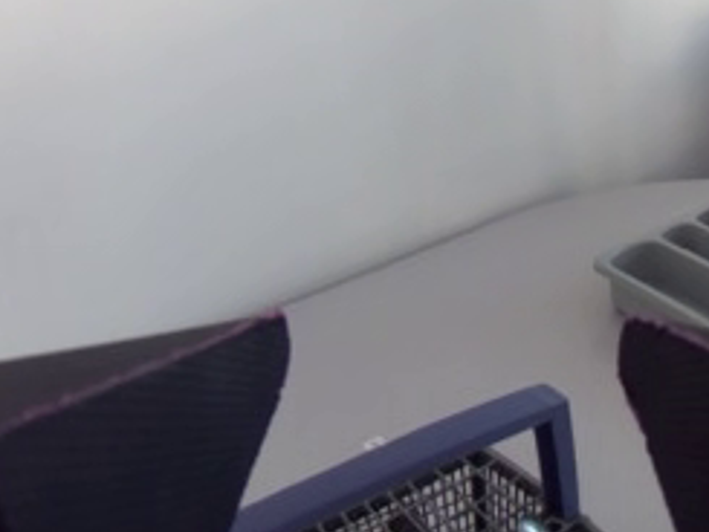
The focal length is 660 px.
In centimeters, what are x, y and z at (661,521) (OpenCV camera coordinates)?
(21.3, 19.6, 41.7)

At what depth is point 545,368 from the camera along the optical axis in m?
0.603

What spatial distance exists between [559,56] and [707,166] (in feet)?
1.649

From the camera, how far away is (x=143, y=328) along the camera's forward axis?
0.722 m

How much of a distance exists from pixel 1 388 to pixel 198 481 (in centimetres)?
3.1

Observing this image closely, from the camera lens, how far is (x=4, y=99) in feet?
1.851

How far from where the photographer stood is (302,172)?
29.62 inches

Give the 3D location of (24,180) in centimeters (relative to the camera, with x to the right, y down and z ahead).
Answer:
(-33.7, -7.4, 60.3)

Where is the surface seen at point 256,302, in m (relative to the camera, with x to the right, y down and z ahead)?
(-0.118, 0.045, 0.784)

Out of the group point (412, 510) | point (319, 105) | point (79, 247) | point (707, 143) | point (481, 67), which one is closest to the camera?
point (412, 510)

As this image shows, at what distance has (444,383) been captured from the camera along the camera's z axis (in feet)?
2.002

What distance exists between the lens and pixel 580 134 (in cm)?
95.0

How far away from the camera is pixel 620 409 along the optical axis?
53.0 cm

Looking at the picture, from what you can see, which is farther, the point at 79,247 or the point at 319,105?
the point at 319,105

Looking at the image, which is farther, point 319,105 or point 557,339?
point 319,105

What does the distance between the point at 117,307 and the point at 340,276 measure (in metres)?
0.280

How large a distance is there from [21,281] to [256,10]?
1.254 feet

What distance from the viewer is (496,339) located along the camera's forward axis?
656 millimetres

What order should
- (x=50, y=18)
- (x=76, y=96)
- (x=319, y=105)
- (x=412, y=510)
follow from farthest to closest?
(x=319, y=105) > (x=76, y=96) > (x=50, y=18) > (x=412, y=510)

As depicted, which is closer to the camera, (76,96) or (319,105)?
(76,96)

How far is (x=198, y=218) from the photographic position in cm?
71.1

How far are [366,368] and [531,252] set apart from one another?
28.3 centimetres

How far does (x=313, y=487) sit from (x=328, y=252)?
58.1cm
